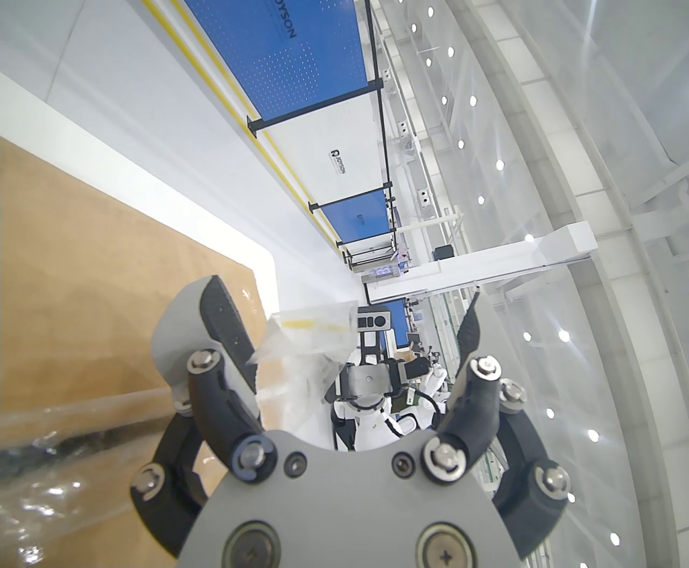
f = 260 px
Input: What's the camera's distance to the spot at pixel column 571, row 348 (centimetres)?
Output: 560.8 cm
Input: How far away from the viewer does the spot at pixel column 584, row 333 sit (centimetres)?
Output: 530.7 cm
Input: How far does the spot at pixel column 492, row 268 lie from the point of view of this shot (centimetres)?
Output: 574.6 cm
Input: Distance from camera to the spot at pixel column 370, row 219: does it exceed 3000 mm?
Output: yes
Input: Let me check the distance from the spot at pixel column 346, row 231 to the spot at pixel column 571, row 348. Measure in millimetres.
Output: 5773 mm
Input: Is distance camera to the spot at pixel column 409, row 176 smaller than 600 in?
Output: yes
